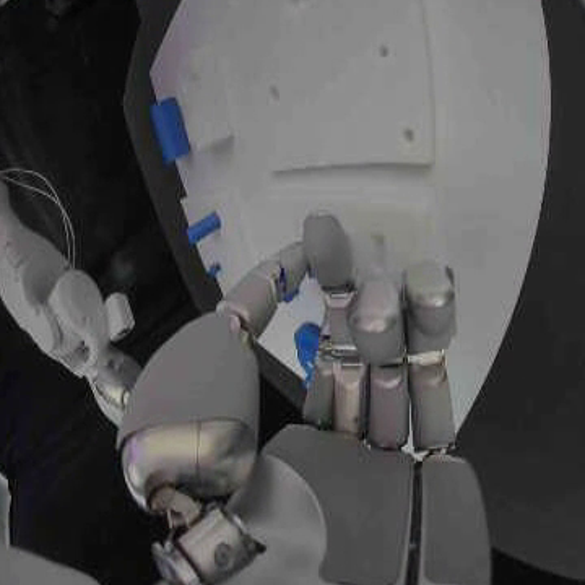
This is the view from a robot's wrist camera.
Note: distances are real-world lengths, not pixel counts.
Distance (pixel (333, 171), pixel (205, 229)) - 0.153 meters.
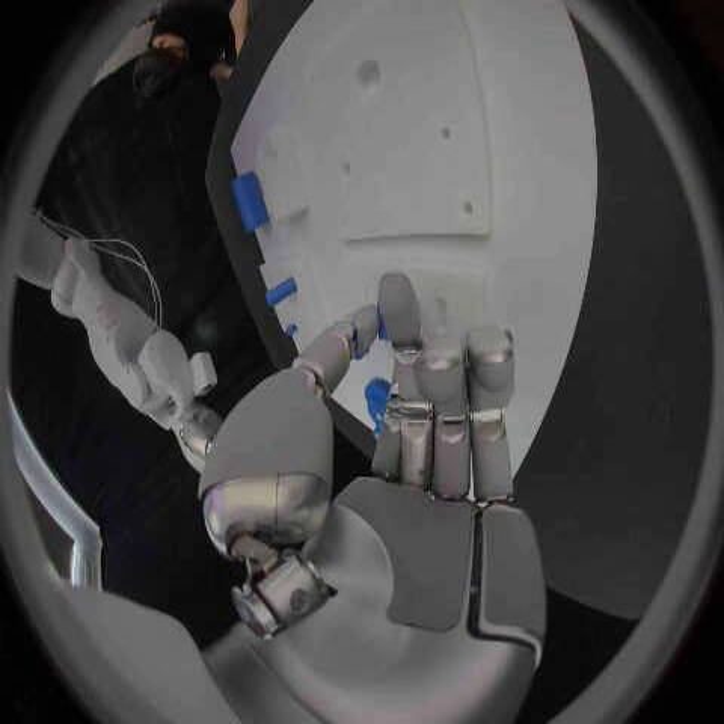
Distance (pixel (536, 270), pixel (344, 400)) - 0.308 meters.
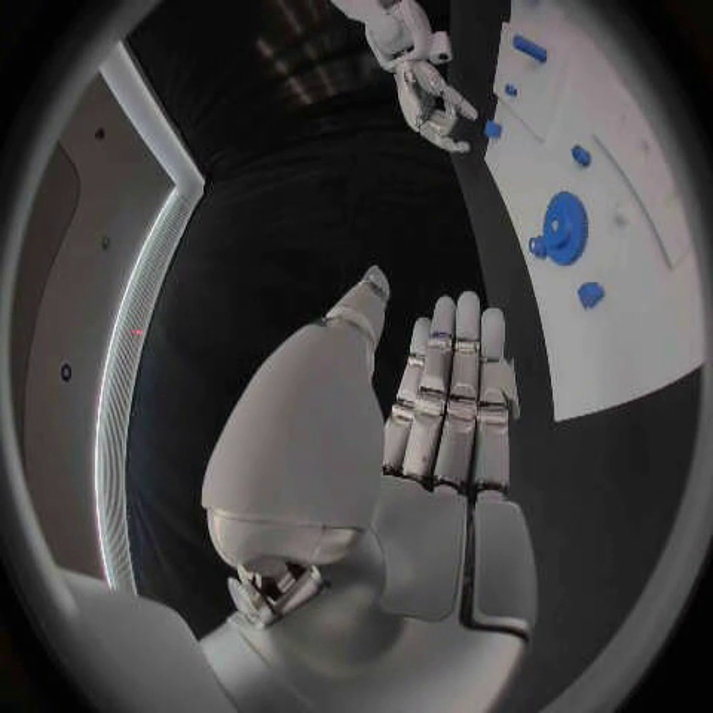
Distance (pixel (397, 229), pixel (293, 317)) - 0.496 meters.
